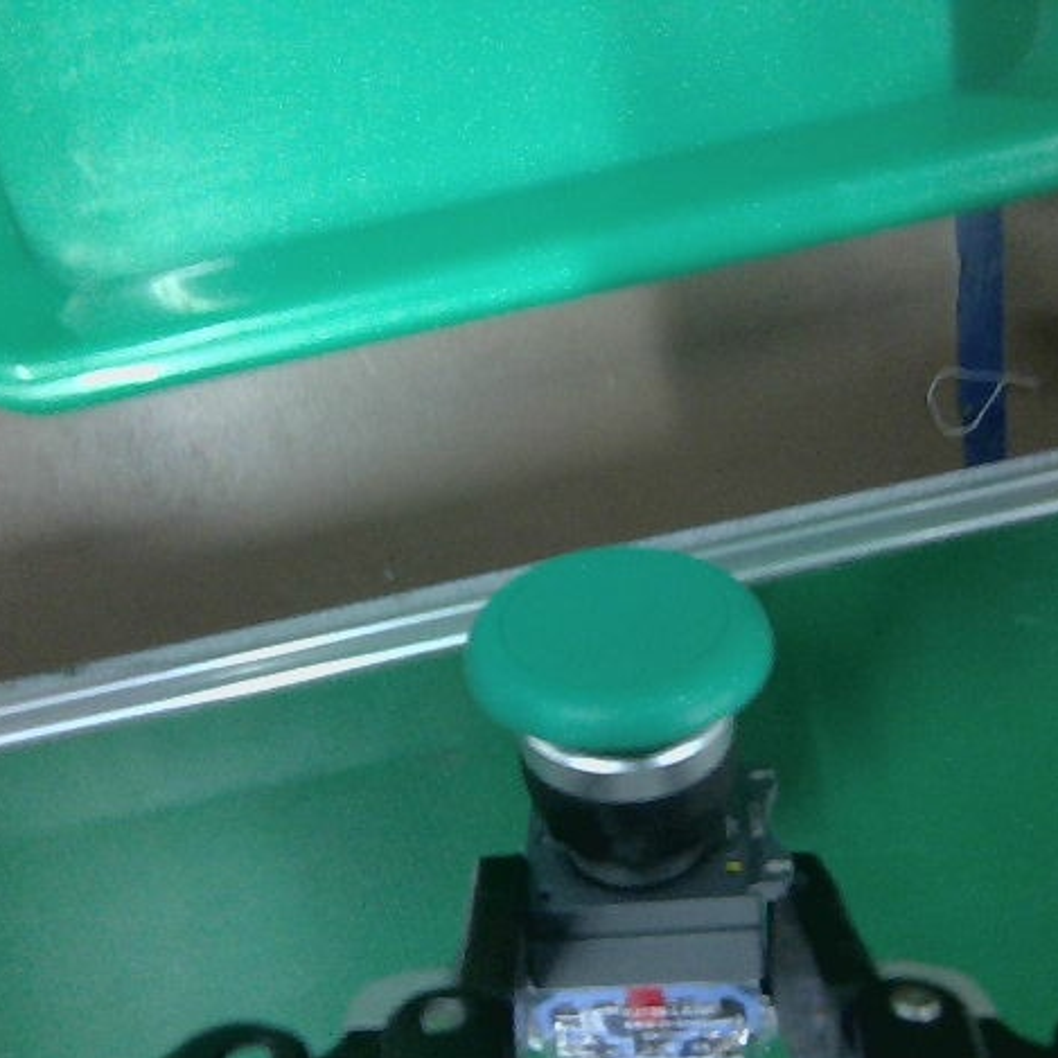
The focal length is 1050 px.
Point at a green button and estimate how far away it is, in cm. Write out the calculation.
Pixel: (612, 648)
Edges: (468, 650), (772, 650)
Size in the image = 772 − 468 = 304 px
Actual size ≈ 4.0 cm
Distance from the camera = focal length × actual size / size in the image = 1050 × 4.0 / 304 = 13.8 cm
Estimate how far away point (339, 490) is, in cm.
23.6
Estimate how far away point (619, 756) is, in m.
0.131
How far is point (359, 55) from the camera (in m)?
0.204
